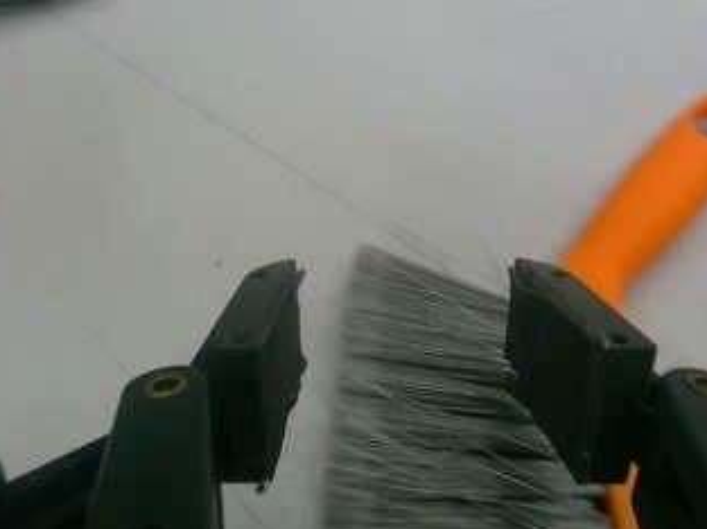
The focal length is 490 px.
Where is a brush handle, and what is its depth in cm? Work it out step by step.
Location: (671, 181)
Edge pixels: (639, 162), (697, 209)
Size in the image = √((697 − 639)² + (209 − 162)²) = 75 px
True size ≈ 2.4 cm
Depth = focal length × true size ÷ size in the image = 490 × 2.4 ÷ 75 = 15.7 cm
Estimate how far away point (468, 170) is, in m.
0.183
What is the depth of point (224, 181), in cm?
19.3
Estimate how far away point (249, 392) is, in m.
0.070
